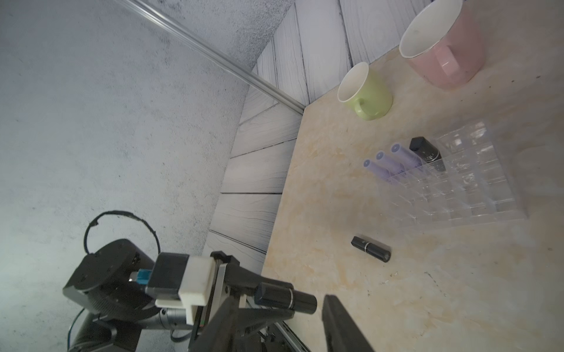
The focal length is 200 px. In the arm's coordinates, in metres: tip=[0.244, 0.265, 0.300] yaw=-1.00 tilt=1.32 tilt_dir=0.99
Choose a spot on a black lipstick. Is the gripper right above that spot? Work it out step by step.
Black lipstick: pixel (285, 300)
Where the gripper would land: (495, 325)
Offset right in the picture: about -0.106 m
Offset up in the picture: about 0.017 m
Picture right, in the arm's axes = (cos(yaw), sin(yaw)) = (cos(-1.00), sin(-1.00)) = (0.540, -0.841)
Picture up, in the arm's axes = (-sin(yaw), cos(yaw)) = (0.841, 0.540)
Move = offset right * picture right + offset up * picture up = -0.106 * (0.540, -0.841) + 0.017 * (0.841, 0.540) = (-0.043, 0.098) m
Goal = tip + move = (0.244, 0.265) + (-0.043, 0.098) = (0.201, 0.363) m
Length of the move = sqrt((-0.043)^2 + 0.098^2) = 0.107 m
Lined up (within 0.02 m)? 0.107 >= 0.02, so no
